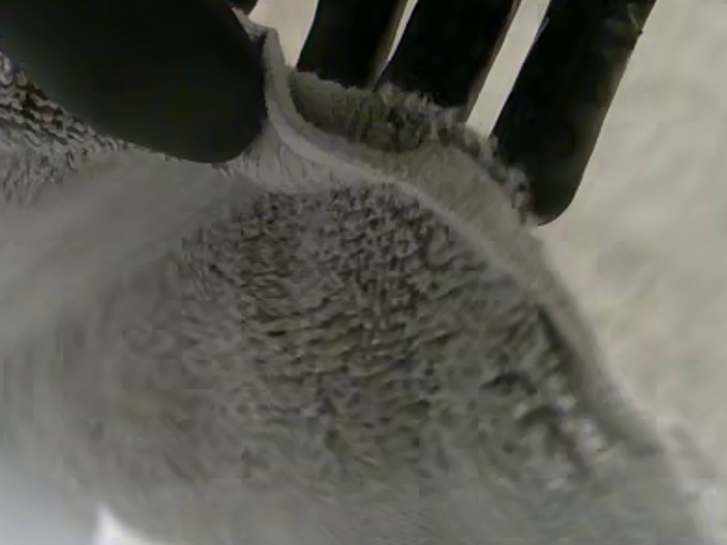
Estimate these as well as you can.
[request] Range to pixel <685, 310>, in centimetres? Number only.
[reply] 61.5
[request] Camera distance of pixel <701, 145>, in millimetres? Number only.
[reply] 578
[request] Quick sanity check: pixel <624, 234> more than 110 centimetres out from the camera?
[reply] no
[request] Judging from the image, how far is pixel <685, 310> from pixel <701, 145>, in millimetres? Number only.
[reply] 133
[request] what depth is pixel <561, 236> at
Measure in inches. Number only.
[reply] 25.0
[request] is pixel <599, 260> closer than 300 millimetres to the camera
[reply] no
